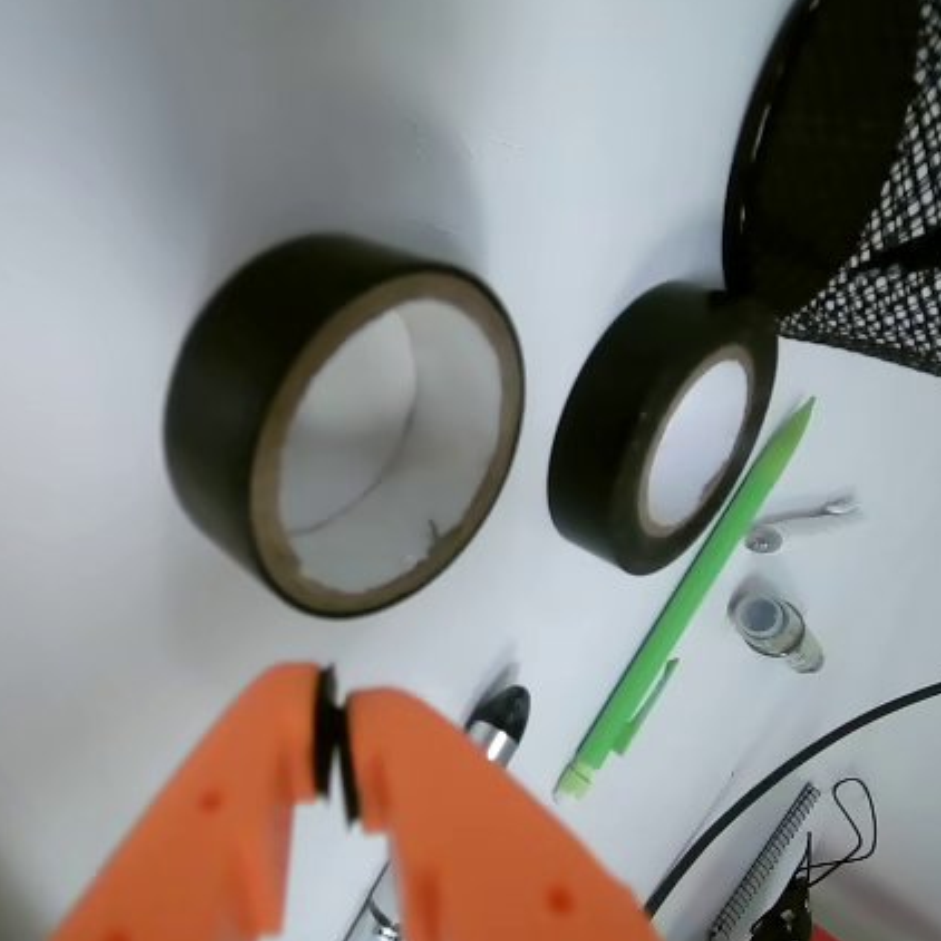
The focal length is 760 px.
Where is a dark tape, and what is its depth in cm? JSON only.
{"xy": [681, 328], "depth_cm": 14.6}
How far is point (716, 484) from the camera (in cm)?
18.0
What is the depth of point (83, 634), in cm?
9.6
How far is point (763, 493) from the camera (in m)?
0.234
